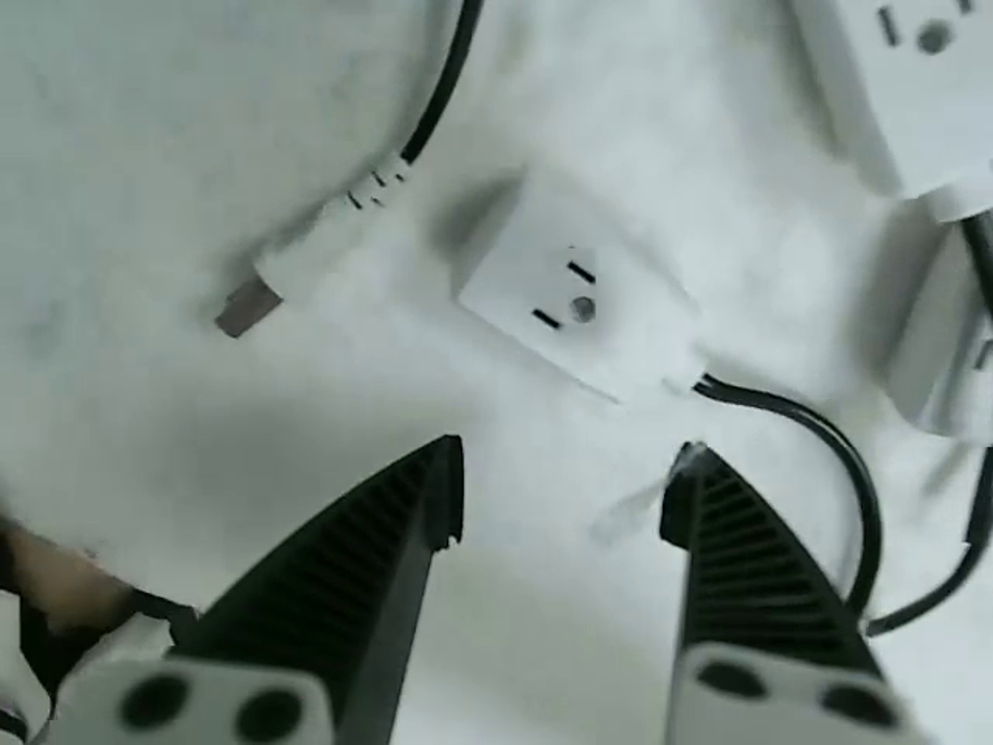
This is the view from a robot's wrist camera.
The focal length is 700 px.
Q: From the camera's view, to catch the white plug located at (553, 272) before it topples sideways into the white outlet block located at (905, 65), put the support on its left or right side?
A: right
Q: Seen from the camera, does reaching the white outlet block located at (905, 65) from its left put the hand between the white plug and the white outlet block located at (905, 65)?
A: yes
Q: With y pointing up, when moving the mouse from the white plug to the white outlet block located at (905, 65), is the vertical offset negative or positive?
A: positive
